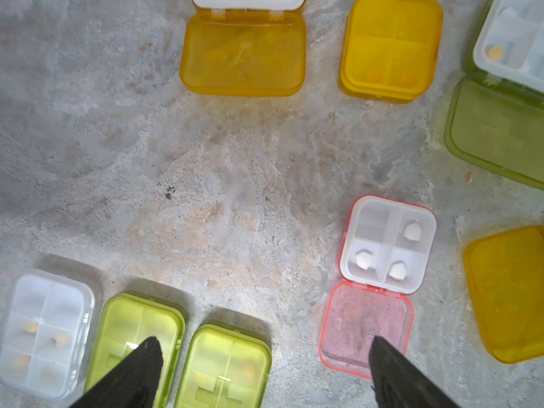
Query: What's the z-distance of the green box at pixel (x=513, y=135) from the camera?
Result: 19.2 centimetres
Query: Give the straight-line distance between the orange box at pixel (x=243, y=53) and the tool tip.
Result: 21.1 centimetres
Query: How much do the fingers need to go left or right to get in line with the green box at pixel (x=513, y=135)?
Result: 21.0 centimetres to the right
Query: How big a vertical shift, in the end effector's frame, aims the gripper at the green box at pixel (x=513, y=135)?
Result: 5.9 centimetres up
